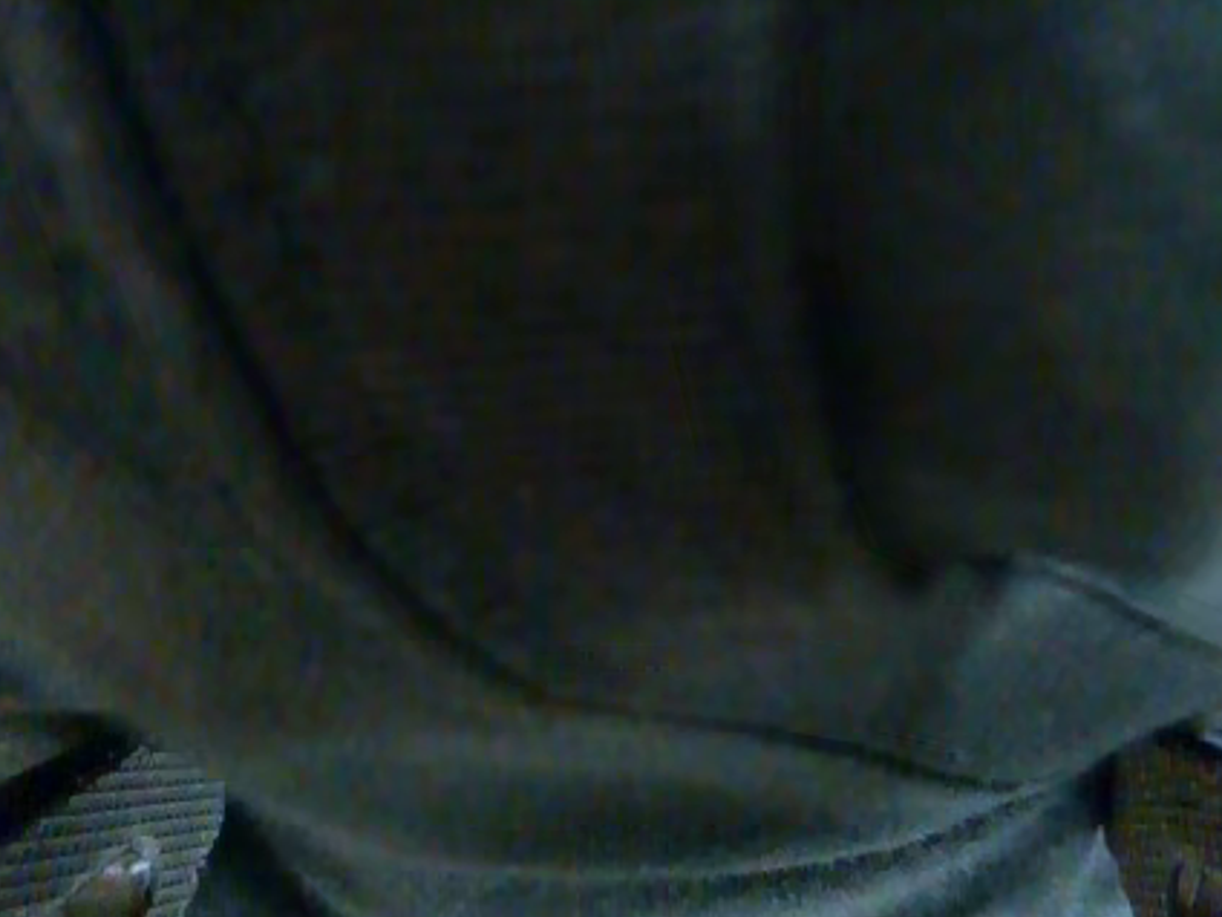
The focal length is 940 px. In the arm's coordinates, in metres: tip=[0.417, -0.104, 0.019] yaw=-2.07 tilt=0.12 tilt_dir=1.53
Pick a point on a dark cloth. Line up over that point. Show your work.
Dark cloth: pixel (647, 376)
Spot straight below the gripper: (662, 755)
Offset right in the picture ≈ -0.001 m
Offset up in the picture ≈ 0.044 m
Picture right, in the arm's axes = (cos(yaw), sin(yaw)) = (cos(-2.07), sin(-2.07)) = (-0.479, -0.878)
Picture up, in the arm's axes = (-sin(yaw), cos(yaw)) = (0.878, -0.479)
Move = offset right × picture right + offset up × picture up = -0.001 × (-0.479, -0.878) + 0.044 × (0.878, -0.479) = (0.039, -0.020) m
Goal = tip + move = (0.417, -0.104) + (0.039, -0.020) = (0.456, -0.124) m
Distance to move = √(0.039² + (-0.020)²) = 0.044 m
Lined up to begin with (within 0.02 m)? 0.044 ≥ 0.02, so no
